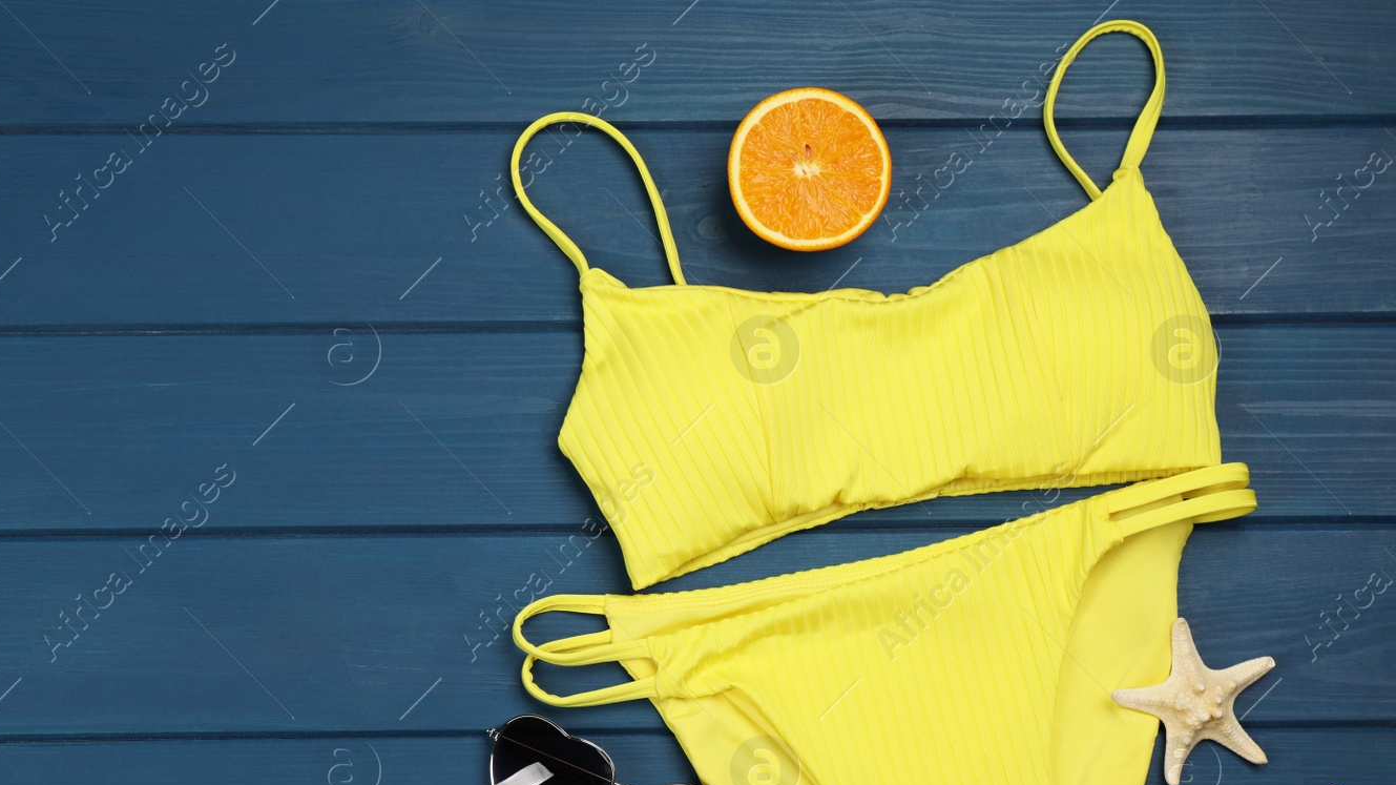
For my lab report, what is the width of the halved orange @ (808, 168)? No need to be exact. 76 millimetres.
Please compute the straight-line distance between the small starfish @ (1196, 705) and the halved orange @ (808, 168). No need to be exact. 310 millimetres.
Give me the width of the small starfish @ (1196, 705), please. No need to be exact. 77 millimetres.
